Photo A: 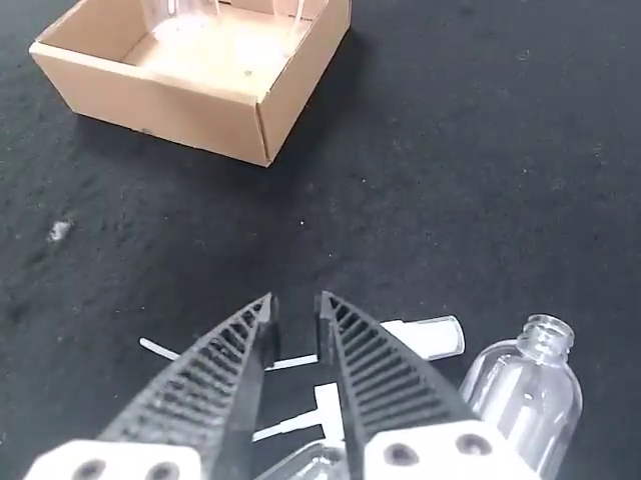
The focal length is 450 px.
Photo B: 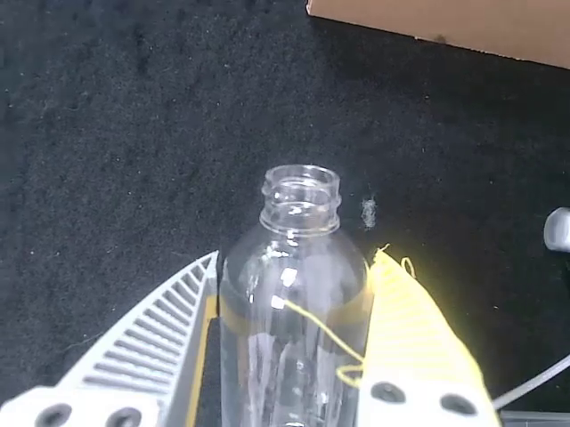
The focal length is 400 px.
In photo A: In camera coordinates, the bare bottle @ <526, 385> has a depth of one hundred seventy-seven millimetres.
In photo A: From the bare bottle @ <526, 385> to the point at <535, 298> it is sixty millimetres.
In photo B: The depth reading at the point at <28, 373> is one hundred eighty-one millimetres.
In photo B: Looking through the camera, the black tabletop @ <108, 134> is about one hundred eighty-seven millimetres away.
